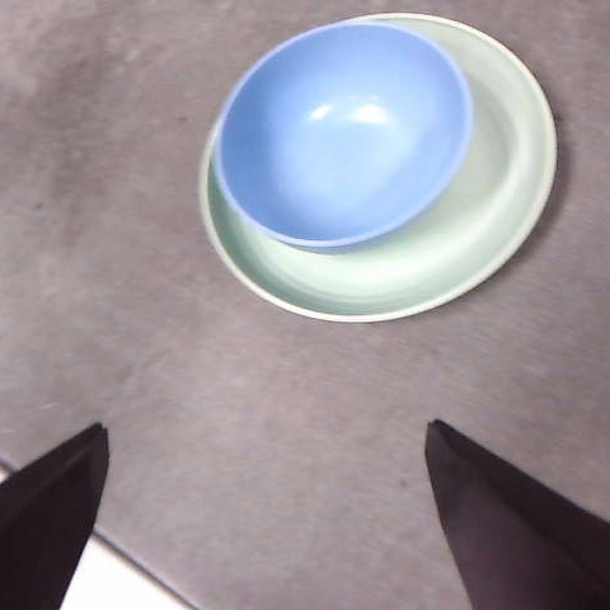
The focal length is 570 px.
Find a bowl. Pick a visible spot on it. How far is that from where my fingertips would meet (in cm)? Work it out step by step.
Where the fingertips would meet: at (271, 440), depth ≈ 12.3 cm
Bowl: at (342, 135), depth ≈ 37.7 cm
Forward = object depth - fingertip depth = 37.7 - 12.3 = 25.4 cm
Right of the fingertips ≈ 4.9 cm
Down from the fingertips ≈ -14.0 cm
Straight-line distance = √(forward² + right² + down²) = √(25.4² + 4.9² + (-14.0)²) = 29.4 cm
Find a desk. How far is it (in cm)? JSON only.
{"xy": [3, 191], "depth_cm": 43.3}
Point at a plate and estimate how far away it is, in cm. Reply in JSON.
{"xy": [487, 217], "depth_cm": 32.7}
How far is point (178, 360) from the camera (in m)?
0.353
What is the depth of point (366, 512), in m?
0.298
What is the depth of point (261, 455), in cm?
32.1
